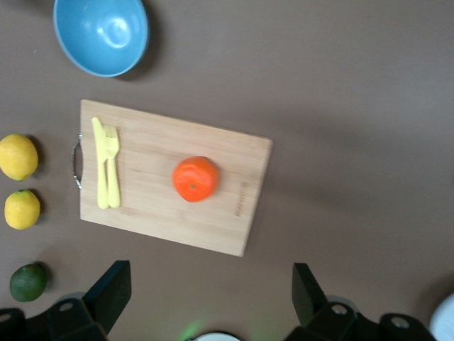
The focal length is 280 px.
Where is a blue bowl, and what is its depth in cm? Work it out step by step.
Position in the image: (101, 33)
Edge pixels: (58, 38), (147, 38)
Size in pixels = 147 - 58 = 89 px
Real size ~ 13.0 cm
Depth = focal length * real size / size in pixels = 280 * 13.0 / 89 = 40.9 cm
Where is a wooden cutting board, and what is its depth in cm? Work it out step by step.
Position in the image: (154, 141)
Edge pixels: (83, 160), (258, 198)
Size in pixels = sqrt((258 - 83)**2 + (198 - 160)**2) = 179 px
Real size ~ 32.8 cm
Depth = focal length * real size / size in pixels = 280 * 32.8 / 179 = 51.3 cm
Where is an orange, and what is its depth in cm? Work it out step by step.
Position in the image: (196, 174)
Edge pixels: (177, 190), (215, 165)
Size in pixels = sqrt((215 - 177)**2 + (190 - 165)**2) = 45 px
Real size ~ 7.4 cm
Depth = focal length * real size / size in pixels = 280 * 7.4 / 45 = 46.0 cm
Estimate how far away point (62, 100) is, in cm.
47.6
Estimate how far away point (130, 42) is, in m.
0.42
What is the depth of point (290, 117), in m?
0.46
